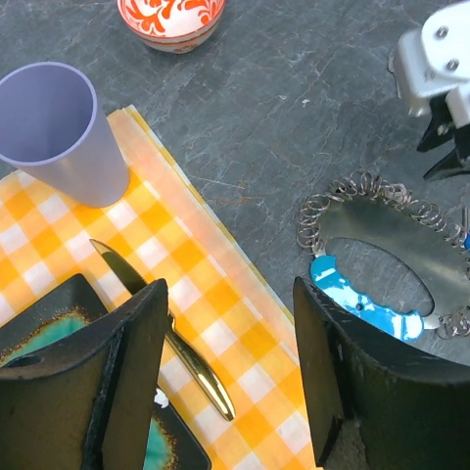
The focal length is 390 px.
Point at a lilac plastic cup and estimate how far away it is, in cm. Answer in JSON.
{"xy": [52, 127], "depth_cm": 33.6}
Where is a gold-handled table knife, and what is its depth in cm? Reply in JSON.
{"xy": [189, 362], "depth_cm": 34.5}
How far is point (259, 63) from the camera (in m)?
0.435
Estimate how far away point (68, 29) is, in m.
0.460
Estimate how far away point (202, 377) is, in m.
0.341
